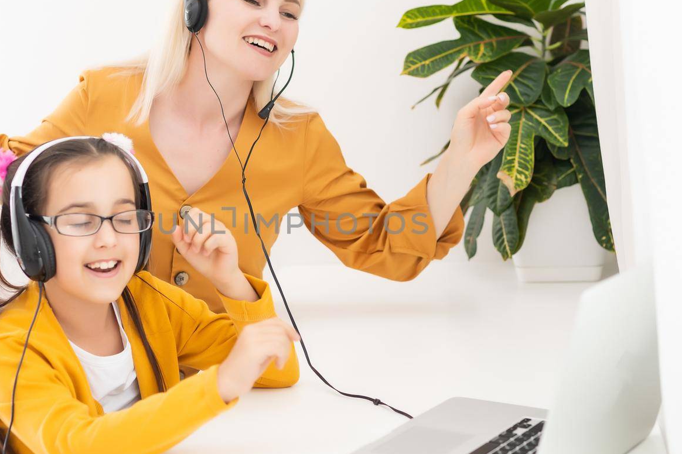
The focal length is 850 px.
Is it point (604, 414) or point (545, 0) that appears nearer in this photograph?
point (604, 414)

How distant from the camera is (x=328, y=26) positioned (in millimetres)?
1998

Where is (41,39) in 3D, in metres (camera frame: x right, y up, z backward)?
(-0.71, 0.45, -1.98)

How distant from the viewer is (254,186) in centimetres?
148

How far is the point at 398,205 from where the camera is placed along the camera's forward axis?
1.49 metres

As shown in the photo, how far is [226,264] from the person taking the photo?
1.08 meters

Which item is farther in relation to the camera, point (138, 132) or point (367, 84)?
point (367, 84)

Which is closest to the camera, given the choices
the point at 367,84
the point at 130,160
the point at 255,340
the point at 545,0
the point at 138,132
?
the point at 255,340

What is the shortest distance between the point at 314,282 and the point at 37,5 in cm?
92

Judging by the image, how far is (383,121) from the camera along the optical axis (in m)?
2.02

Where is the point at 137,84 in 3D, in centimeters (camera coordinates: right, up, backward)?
(-36, 25, -148)

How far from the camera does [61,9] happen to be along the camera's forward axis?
197 centimetres

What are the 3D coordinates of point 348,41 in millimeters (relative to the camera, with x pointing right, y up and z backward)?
(18, 438, -2003)

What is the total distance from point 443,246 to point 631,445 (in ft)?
2.48

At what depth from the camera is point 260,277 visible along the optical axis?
159cm

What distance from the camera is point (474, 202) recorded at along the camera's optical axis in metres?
1.78

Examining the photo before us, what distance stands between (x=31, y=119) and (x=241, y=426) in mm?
1342

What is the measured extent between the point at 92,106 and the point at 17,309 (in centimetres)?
58

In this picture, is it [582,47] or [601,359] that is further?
[582,47]

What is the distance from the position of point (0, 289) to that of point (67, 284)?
0.43 ft

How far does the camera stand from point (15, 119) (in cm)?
199

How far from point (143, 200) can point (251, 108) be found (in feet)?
1.77

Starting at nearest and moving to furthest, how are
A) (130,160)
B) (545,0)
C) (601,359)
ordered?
1. (601,359)
2. (130,160)
3. (545,0)
